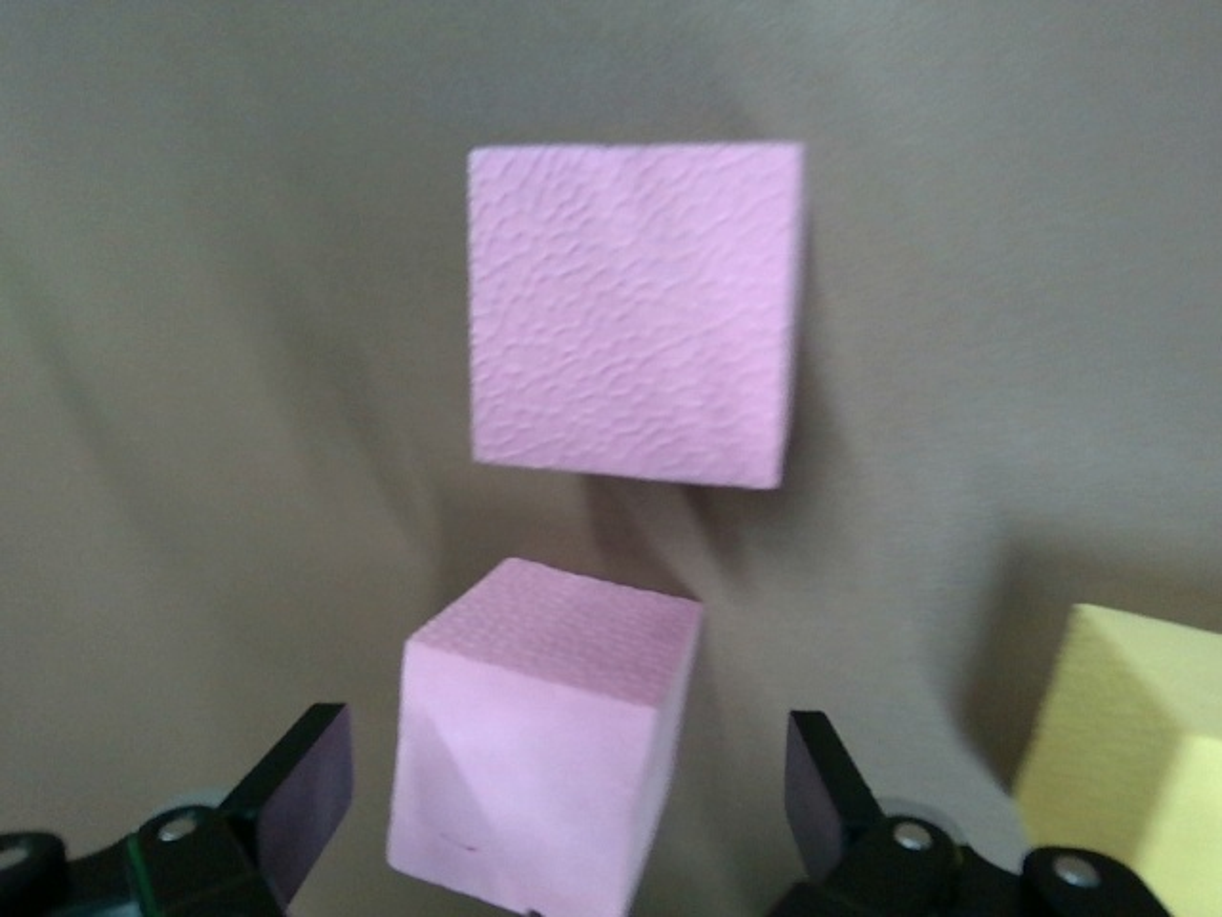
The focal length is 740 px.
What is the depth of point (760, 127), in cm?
18.1
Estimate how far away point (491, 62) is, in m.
0.20
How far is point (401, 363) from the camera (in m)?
0.22
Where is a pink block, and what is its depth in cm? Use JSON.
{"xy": [634, 268], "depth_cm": 13.2}
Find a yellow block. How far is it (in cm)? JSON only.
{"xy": [1121, 768], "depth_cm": 14.8}
